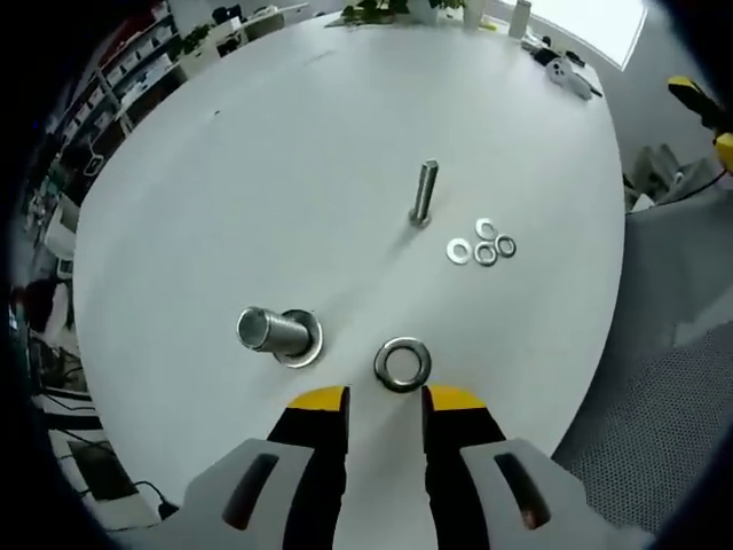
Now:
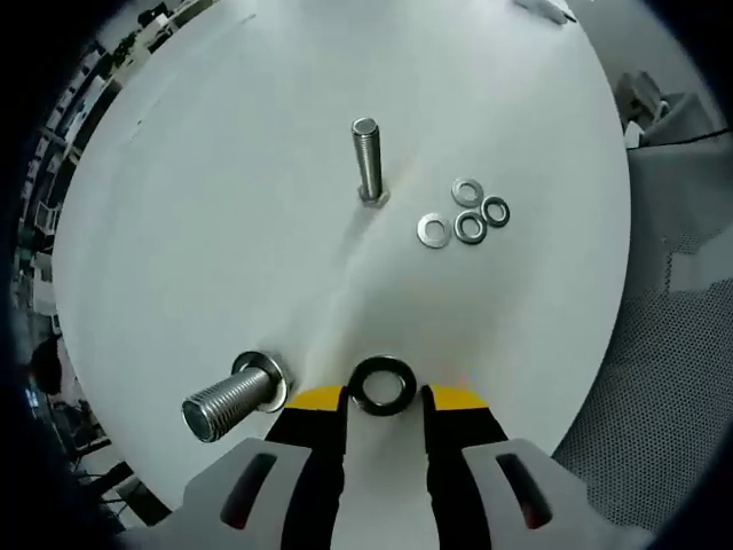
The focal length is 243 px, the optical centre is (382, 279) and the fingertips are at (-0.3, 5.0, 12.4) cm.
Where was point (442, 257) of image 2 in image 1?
[463, 272]
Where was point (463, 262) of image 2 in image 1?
[478, 280]
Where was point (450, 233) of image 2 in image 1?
[471, 255]
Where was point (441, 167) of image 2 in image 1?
[471, 206]
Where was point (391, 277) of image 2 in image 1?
[423, 280]
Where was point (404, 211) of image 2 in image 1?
[440, 234]
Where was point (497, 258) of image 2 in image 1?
[505, 281]
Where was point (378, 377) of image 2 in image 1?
[401, 356]
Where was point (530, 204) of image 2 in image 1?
[535, 245]
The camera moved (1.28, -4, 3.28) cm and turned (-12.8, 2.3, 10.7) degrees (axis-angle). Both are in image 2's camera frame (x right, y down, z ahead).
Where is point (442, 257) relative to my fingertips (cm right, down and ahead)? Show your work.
In image 1: (463, 272)
Lens distortion: small
Without the rotation = (463, 272) rotated by (12.8, -2.3, -10.7) degrees = (447, 202)
Shift in y = 202 − 257 = -55 px
Pixels from centre = 202 − 279 = -77 px
Depth = (focal length × move down − pixels from centre × move ahead) / shift = (243 × (-4) − (-77) × 3.28) / (-55) = (-972 − (-252.56)) / (-55) = -719.44 / (-55) = 13.1 cm
Right of the camera = (x − centre x) × depth / focal length = (442 − 382) × 13.1 / 243 = 3.2 cm
Down from the camera = (y − centre y) × depth / focal length = (257 − 279) × 13.1 / 243 = -1.2 cm
From the fingertips = (right, down, depth) − fingertips = (3.2, -1.2, 13.1) − (-0.3, 5.0, 12.4) = (3.5, -6.2, 0.7) cm
If I closed now, would that point be between the fingertips? no
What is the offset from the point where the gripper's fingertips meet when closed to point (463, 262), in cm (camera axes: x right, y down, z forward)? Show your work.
In image 1: (478, 280)
Lens distortion: small
Without the rotation = (478, 280) rotated by (12.8, -2.3, -10.7) degrees = (463, 208)
Shift in y = 208 − 262 = -54 px
Pixels from centre = 208 − 279 = -71 px
Depth = (focal length × move down − pixels from centre × move ahead) / shift = (243 × (-4) − (-71) × 3.28) / (-54) = (-972 − (-232.88)) / (-54) = -739.12 / (-54) = 13.7 cm
Right of the camera = (x − centre x) × depth / focal length = (463 − 382) × 13.7 / 243 = 4.6 cm
Down from the camera = (y − centre y) × depth / focal length = (262 − 279) × 13.7 / 243 = -1.0 cm
From the fingertips = (right, down, depth) − fingertips = (4.6, -1.0, 13.7) − (-0.3, 5.0, 12.4) = (4.9, -6.0, 1.3) cm
If I closed now, would that point be between the fingertips? no
